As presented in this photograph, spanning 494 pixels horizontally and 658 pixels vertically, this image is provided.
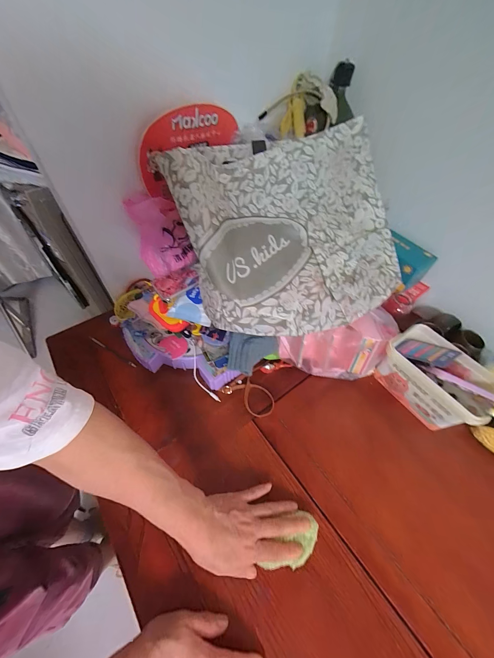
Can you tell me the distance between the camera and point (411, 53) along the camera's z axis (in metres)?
0.54

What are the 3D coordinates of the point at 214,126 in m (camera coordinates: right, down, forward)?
(-0.058, -0.367, 0.448)

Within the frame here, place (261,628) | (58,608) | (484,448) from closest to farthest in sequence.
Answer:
(261,628) → (484,448) → (58,608)

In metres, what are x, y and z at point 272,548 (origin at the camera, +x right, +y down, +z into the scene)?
(0.034, 0.290, 0.327)

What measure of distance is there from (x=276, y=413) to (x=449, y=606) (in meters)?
0.33

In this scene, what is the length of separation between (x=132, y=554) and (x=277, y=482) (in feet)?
0.72

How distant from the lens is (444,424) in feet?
1.40

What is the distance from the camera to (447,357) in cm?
42.5

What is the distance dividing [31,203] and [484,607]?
126.5cm

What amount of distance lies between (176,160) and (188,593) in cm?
54.4

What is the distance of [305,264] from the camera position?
1.344 ft

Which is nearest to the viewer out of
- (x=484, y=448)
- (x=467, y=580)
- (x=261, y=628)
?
(x=261, y=628)

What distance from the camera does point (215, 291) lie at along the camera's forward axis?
39.6 cm

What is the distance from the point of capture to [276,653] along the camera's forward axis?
0.29m

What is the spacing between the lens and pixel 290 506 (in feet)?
1.21

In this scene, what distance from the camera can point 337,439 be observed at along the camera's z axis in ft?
1.46

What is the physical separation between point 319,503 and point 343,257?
0.40 m

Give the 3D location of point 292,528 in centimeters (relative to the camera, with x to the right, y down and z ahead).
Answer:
(6.3, 27.8, 34.4)

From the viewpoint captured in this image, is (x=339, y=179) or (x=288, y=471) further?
(x=339, y=179)

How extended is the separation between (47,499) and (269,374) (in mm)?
502

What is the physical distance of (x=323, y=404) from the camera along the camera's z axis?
478 mm

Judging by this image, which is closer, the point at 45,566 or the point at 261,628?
the point at 261,628

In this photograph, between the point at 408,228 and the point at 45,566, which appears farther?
the point at 408,228
